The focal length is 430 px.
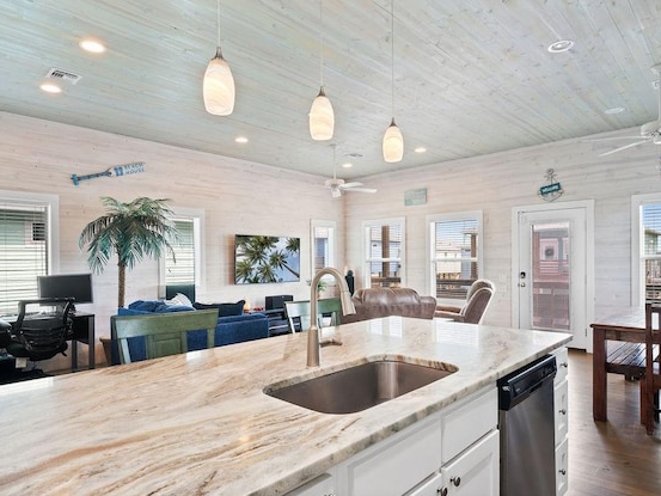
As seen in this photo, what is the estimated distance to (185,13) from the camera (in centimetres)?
287

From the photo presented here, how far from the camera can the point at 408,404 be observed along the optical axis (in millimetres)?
1232

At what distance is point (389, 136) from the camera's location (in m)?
2.48

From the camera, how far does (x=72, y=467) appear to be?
85cm

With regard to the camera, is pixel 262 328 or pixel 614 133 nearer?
pixel 262 328

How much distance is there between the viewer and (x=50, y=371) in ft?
16.2

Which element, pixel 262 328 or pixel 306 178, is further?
pixel 306 178

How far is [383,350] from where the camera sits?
1.91 meters

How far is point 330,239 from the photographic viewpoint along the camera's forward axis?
8737mm

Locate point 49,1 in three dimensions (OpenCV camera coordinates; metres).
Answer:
(-1.81, -1.58, 2.71)

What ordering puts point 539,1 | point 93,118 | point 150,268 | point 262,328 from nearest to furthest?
point 539,1, point 262,328, point 93,118, point 150,268

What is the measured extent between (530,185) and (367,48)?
4.20m

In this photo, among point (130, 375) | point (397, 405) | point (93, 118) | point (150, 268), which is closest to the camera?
point (397, 405)

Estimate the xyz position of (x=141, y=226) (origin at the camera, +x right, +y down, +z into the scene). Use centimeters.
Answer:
(-218, -25, 491)

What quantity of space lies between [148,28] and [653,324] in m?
4.45

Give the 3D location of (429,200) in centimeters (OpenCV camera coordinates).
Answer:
(175, -85, 765)

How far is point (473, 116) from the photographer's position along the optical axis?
506 centimetres

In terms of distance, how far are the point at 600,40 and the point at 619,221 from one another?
3212mm

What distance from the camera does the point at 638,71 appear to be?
3.88 meters

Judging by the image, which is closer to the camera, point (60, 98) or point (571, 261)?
point (60, 98)

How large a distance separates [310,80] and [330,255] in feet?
16.6

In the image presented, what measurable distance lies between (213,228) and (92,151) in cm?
196

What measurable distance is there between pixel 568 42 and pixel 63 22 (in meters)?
3.69
